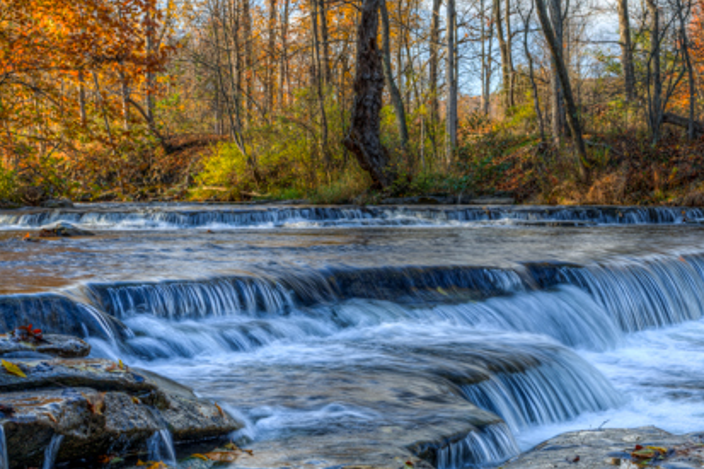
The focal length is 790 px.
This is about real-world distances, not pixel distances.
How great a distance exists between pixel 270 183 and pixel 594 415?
17.5 meters

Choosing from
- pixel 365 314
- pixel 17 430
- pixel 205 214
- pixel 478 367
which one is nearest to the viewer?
pixel 17 430

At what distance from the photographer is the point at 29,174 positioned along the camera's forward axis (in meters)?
18.0

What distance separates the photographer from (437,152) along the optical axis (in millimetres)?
23162

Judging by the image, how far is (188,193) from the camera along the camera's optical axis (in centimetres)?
2509

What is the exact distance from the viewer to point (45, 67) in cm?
1786

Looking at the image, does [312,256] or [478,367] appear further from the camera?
[312,256]

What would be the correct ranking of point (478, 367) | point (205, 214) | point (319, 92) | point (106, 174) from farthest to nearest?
point (106, 174) > point (319, 92) > point (205, 214) > point (478, 367)

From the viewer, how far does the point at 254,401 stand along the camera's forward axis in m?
5.03

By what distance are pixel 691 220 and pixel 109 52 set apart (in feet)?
44.5

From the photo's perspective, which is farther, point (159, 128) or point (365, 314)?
point (159, 128)

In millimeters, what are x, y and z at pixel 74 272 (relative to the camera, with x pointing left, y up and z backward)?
(2821, -408, -8606)

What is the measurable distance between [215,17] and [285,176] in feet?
31.6

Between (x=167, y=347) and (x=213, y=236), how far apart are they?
742 centimetres

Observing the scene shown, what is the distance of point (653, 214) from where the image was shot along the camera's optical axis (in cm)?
1730

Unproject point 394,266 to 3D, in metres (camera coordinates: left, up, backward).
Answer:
(-0.49, -0.37, -8.90)

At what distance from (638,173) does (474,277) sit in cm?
1319

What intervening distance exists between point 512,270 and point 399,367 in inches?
137

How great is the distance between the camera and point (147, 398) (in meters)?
4.21

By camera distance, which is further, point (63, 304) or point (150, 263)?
point (150, 263)

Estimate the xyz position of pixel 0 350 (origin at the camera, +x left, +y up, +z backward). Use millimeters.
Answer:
(1888, -643, -4563)

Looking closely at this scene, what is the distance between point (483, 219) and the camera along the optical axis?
17.4 m

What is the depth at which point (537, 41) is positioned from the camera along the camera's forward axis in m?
31.9
